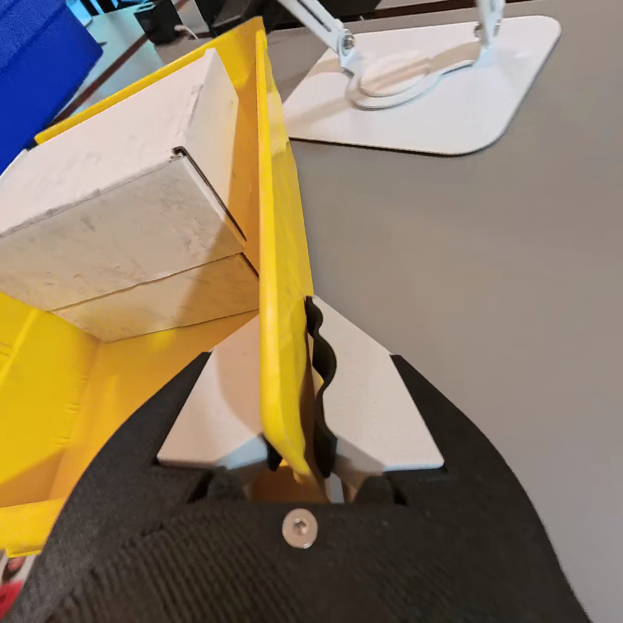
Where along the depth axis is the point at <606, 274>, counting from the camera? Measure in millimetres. 165 millimetres
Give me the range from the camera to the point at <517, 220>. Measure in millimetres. 196 millimetres
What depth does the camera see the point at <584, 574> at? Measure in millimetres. 116 millimetres
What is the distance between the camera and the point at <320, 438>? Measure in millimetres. 73 millimetres
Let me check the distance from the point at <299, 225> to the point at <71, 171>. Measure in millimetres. 126 millimetres
